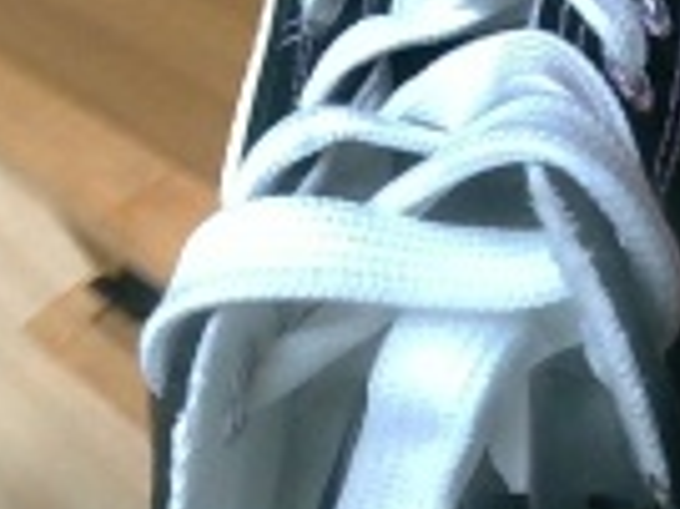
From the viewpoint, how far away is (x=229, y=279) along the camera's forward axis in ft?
0.345

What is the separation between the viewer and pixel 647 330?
9.9 cm

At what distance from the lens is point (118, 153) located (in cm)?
23.8

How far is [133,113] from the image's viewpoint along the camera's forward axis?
0.824 feet

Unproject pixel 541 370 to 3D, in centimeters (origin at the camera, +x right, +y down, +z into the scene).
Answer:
(2.0, 1.2, 10.9)

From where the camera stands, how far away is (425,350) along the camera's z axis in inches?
4.44

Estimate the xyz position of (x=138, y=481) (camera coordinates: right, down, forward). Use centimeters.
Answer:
(-7.3, 8.5, 41.7)

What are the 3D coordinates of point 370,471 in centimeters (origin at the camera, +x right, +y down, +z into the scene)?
(0.3, 2.2, 11.3)

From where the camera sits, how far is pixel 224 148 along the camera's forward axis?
0.239 meters

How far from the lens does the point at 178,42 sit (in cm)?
26.7

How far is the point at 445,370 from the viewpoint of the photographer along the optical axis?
11.1 cm

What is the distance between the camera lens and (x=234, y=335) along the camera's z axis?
0.372 feet

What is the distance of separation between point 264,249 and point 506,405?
28mm

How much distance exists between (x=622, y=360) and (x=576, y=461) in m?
0.012

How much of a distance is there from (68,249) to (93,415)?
92mm
